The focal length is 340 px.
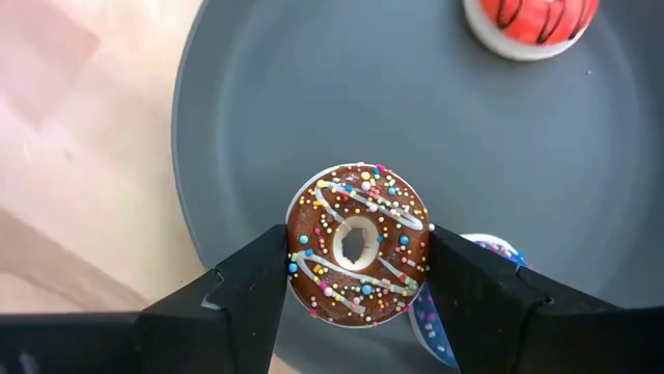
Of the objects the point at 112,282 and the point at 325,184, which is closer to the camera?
the point at 325,184

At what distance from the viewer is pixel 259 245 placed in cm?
8.7

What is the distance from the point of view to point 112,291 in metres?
0.132

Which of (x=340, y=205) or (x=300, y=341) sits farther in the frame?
(x=300, y=341)

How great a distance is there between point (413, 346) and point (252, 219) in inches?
3.21

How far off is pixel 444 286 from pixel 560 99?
102 mm

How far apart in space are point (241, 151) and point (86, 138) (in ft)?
0.200

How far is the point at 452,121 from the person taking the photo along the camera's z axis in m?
0.136

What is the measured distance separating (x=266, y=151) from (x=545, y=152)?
0.114 m

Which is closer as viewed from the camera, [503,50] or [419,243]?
[419,243]

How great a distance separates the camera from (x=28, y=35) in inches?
5.05

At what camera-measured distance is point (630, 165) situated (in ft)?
0.452

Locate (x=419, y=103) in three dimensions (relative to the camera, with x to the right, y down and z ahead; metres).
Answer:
(0.036, -0.033, 0.135)

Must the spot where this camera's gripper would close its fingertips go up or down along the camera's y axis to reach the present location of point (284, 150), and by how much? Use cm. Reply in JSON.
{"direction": "up", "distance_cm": 3.2}

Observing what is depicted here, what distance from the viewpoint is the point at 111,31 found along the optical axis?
0.427 ft

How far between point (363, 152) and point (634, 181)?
4.43 inches

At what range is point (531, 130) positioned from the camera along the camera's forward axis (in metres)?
0.138

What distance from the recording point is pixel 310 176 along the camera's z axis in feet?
0.432

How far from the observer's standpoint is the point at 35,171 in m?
0.129

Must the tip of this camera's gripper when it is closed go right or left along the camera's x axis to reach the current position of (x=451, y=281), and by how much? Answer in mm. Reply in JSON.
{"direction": "right", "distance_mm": 21}

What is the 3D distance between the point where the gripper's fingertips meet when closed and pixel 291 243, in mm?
24

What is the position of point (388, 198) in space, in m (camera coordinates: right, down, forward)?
(0.017, 0.004, 0.099)

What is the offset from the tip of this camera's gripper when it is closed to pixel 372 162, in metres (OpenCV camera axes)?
(0.007, -0.028, 0.025)

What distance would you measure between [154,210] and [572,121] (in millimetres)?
173

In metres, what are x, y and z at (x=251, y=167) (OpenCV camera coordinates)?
(-0.030, -0.007, 0.130)
